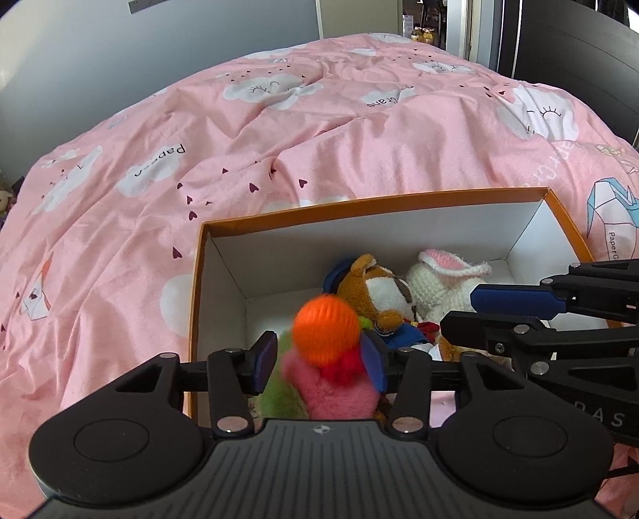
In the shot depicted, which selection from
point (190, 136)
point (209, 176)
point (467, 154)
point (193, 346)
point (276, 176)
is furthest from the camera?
point (190, 136)

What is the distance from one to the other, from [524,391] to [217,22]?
2060mm

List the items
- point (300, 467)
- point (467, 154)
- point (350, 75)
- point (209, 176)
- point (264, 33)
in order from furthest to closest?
point (264, 33), point (350, 75), point (209, 176), point (467, 154), point (300, 467)

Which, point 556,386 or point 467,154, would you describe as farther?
point 467,154

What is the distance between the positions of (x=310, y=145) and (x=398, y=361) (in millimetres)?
325

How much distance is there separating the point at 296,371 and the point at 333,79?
30.56 inches

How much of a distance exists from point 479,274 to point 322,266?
12.9cm

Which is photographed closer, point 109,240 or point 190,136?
point 109,240

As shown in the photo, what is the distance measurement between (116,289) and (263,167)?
0.232 metres

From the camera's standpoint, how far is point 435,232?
237mm

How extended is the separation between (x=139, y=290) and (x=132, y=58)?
5.804ft

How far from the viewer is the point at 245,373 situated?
9.5 cm

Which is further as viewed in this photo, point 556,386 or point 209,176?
point 209,176

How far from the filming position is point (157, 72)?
4.255 feet

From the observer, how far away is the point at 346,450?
53 mm

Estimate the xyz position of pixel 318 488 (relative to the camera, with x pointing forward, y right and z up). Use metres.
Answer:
(0.043, -0.001, -0.040)

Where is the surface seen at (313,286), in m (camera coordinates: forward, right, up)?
(0.281, -0.008, -0.018)

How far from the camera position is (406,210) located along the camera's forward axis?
0.210 meters

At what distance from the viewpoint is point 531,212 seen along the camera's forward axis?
8.99 inches

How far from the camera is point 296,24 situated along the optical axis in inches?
59.17

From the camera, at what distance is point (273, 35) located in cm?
149.9

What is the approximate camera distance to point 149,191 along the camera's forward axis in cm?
42.4

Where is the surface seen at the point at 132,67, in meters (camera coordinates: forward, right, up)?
(1.183, -1.110, 1.172)
